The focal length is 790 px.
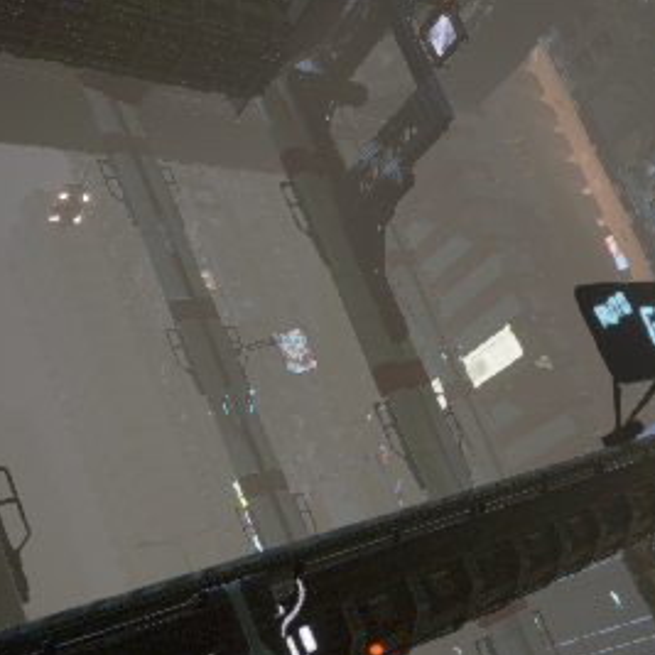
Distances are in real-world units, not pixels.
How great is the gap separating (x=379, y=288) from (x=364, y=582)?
19461 millimetres

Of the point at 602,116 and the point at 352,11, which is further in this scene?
the point at 602,116

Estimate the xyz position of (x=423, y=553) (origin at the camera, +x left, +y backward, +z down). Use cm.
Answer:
(-153, -1205, 362)

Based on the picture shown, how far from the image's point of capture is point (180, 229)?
41.8m

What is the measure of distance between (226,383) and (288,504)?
631cm

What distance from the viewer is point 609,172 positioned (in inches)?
1923

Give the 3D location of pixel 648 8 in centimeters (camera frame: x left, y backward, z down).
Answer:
(-1836, -4639, -1746)

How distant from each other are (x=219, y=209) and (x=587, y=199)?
120 feet

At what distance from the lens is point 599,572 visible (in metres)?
35.6

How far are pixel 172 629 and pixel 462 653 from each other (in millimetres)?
38550

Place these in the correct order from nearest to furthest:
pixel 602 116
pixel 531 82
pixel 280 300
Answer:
pixel 602 116, pixel 531 82, pixel 280 300

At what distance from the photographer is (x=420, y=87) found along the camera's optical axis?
1103 inches

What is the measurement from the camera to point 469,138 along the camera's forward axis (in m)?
61.1

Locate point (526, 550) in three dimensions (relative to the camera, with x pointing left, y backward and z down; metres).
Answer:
(-3.59, -13.38, 4.03)

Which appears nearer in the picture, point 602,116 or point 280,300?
point 602,116

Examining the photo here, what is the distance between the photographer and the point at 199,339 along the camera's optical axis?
127 ft

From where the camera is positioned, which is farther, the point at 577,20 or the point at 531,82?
the point at 531,82

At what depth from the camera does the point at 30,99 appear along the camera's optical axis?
45.1 m

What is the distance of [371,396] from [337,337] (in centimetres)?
687

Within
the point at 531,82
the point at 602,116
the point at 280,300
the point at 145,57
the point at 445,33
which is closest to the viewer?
the point at 145,57

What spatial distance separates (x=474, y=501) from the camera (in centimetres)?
1424

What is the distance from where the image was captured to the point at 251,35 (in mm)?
26434

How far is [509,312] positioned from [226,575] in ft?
151
